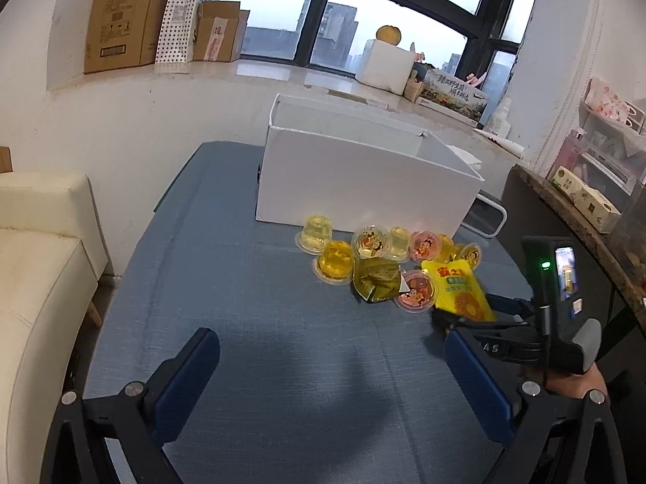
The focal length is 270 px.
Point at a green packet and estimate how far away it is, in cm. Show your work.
Position in the image: (377, 279)
Opposite edges: (354, 286), (399, 268)
Size in the image = sqrt((399 - 354)^2 + (286 - 268)^2) = 48 px
Physical size: about 4.8 cm
Depth = focal length * physical size / size in the image = 270 * 4.8 / 48 = 27.0 cm
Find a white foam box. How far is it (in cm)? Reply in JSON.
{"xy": [347, 162], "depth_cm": 28.5}
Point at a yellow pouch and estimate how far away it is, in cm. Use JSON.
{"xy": [459, 292], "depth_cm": 29.1}
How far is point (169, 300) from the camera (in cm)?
20.8
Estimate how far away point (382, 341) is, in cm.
24.1
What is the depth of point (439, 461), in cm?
15.8
